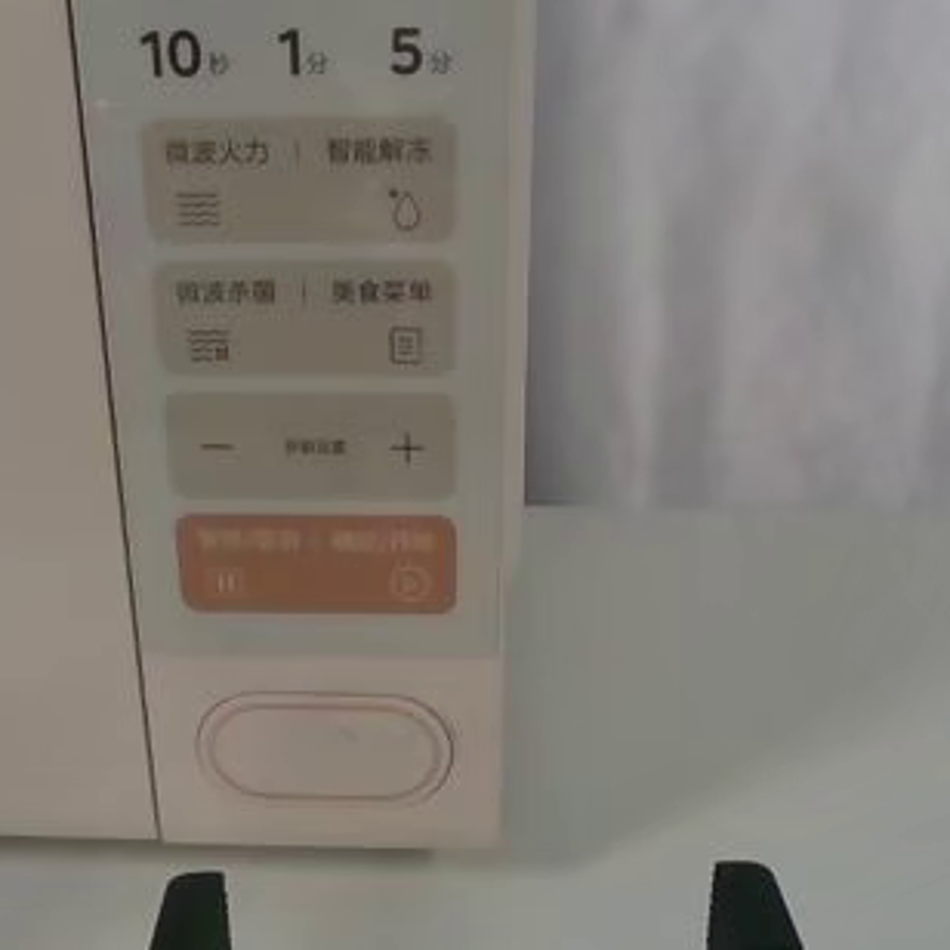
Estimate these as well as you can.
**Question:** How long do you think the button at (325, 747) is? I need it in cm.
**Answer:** 5.8

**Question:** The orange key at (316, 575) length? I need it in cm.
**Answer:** 5.8

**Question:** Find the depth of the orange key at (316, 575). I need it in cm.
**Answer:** 25.8

